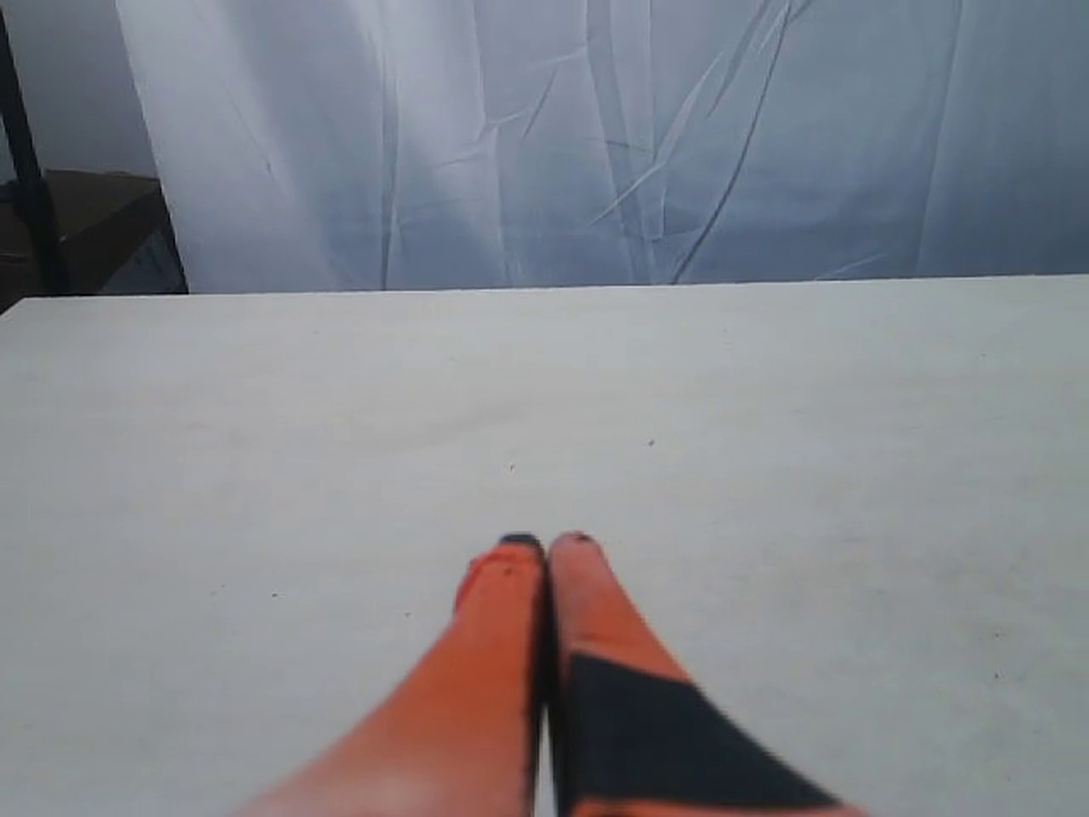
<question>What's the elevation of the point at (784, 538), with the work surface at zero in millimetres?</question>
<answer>Measured up from the work surface, the point at (784, 538) is at 0 millimeters.</answer>
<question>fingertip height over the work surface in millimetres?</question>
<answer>The tool tip's height over the work surface is 195 millimeters.</answer>
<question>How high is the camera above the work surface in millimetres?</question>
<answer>The lens's height over the work surface is 281 millimeters.</answer>
